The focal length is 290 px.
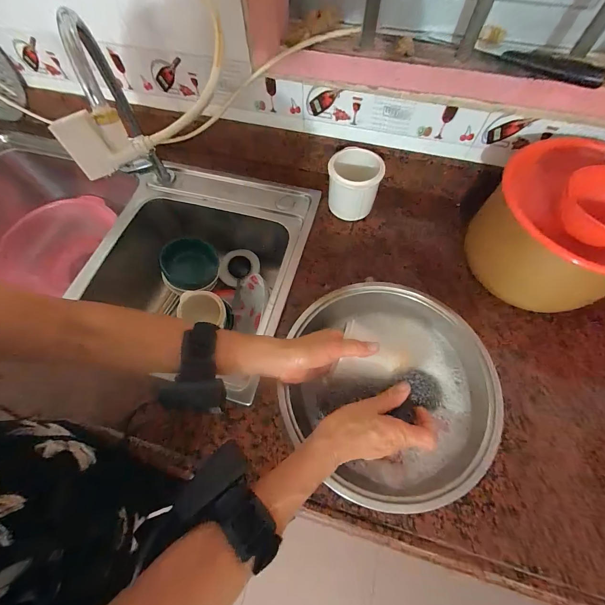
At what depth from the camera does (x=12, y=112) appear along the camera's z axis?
64.9cm

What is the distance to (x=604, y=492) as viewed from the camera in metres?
0.38

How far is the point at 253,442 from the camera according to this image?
40.8 cm

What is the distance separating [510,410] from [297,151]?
0.57 meters

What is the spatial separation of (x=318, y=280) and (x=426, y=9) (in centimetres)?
45.4

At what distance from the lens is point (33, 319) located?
0.27 meters

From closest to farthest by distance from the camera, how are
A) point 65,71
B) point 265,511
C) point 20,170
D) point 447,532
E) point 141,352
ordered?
1. point 265,511
2. point 141,352
3. point 447,532
4. point 65,71
5. point 20,170

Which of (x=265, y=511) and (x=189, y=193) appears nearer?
(x=265, y=511)

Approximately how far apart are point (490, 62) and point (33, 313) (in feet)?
2.05

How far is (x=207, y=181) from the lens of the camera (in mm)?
610

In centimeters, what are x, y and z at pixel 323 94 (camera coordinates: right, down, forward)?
(3.5, -34.3, 47.6)

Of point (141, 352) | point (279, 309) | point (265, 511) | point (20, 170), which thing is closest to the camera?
point (265, 511)

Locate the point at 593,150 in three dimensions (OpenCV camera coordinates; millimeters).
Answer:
(401, -209, 400)

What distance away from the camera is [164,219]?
2.062ft

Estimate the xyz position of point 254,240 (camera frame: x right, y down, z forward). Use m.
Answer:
(-0.112, -0.145, 0.676)

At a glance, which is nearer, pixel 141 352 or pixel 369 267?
pixel 141 352

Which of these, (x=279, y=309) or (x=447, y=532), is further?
(x=279, y=309)

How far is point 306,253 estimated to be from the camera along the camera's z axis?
53.6cm

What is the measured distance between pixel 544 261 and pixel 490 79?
0.27 m

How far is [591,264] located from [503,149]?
0.24 meters

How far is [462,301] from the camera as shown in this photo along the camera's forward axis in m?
0.48

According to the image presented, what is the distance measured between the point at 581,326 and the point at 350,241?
391 millimetres

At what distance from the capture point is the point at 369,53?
0.42 meters
